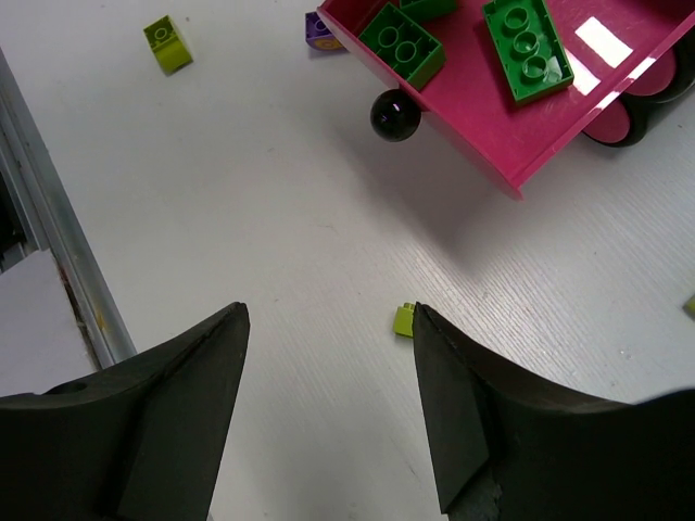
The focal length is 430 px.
Q: Suppose the green lego at pixel (534, 60) gets carried past the small lime brick at pixel (165, 40) to its far side. Would it go left or right across the image?
A: Left
Q: Facing the camera, which way do I nudge the purple lego at pixel (319, 37) so it gets nearer the green lego at pixel (534, 60), my left or right?
A: Left
Q: If the two were slid sideways, each keeping its distance from the camera, until they overlapped in the picture, which of the purple lego at pixel (319, 37) or the green lego at pixel (534, 60) would be on top?
A: The green lego
Q: If a push sent the purple lego at pixel (319, 37) sliding away from the small lime brick at pixel (165, 40), which direction would it head from the camera's viewpoint, right or left?
A: Right
Q: Which direction should the purple lego at pixel (319, 37) be pushed, away from the camera or toward the camera, so it ends up the same distance from the lens as the green lego at pixel (534, 60)?
A: Toward the camera
